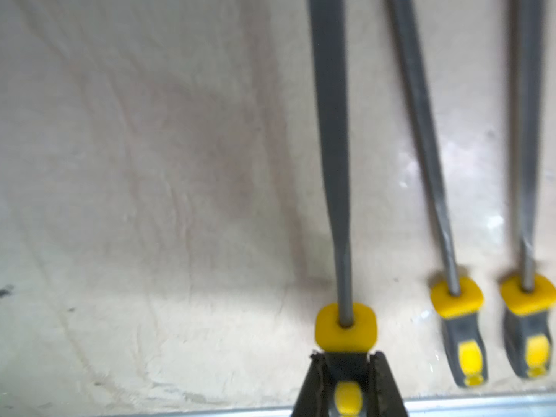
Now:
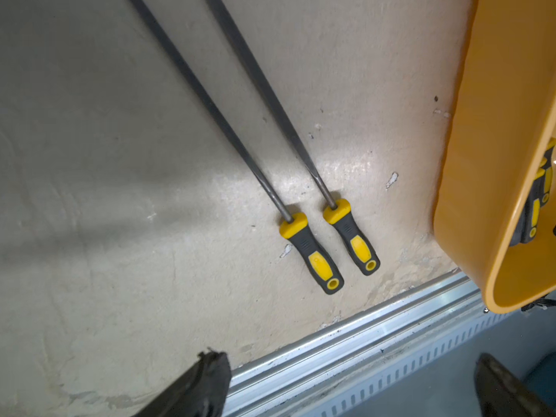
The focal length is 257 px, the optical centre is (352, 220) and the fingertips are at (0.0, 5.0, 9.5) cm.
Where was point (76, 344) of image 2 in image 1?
[165, 346]
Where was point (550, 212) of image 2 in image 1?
out of view
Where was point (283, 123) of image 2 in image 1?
[523, 154]
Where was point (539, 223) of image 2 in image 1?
out of view
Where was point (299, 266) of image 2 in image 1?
[430, 335]
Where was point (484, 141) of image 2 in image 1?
out of view
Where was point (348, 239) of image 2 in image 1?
[525, 335]
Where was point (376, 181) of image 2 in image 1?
out of view
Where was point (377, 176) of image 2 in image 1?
out of view
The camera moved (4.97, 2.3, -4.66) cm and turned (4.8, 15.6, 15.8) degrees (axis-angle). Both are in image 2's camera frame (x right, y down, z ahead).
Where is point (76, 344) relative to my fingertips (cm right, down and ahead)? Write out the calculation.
In image 1: (165, 346)
Lens distortion: small
With the camera's turn undone = (165, 346) rotated by (-4.8, -15.6, -15.8) degrees = (76, 491)
Disparity in y = 491 − 344 = 147 px
Pixels from centre = 491 − 220 = 271 px
Depth = (focal length × move down − pixels from centre × move ahead) / disparity = (257 × 2.3 − 271 × (-4.66)) / 147 = (591.1 − (-1262.86)) / 147 = 1853.96 / 147 = 12.6 cm
Right of the camera ≈ -13.5 cm
Down from the camera ≈ 5.7 cm
From the fingertips = (right, down, depth) − fingertips = (-13.5, 5.7, 12.6) − (0.0, 5.0, 9.5) = (-13.5, 0.7, 3.1) cm
If I closed now, would that point be between the fingertips? no
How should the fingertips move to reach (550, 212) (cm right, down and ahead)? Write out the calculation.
In image 1: out of view, so can't triangulate
Estimated depth ≈ 23.2 cm
Right of the camera = (x − centre x) × depth / focal length = (550 − 352) × 23.2 / 257 = 17.9 cm
Down from the camera = (y − centre y) × depth / focal length = (212 − 220) × 23.2 / 257 = -0.7 cm
From the fingertips = (right, down, depth) − fingertips = (17.9, -0.7, 23.2) − (0.0, 5.0, 9.5) = (17.9, -5.7, 13.7) cm
If I closed now, would that point be between the fingertips? no
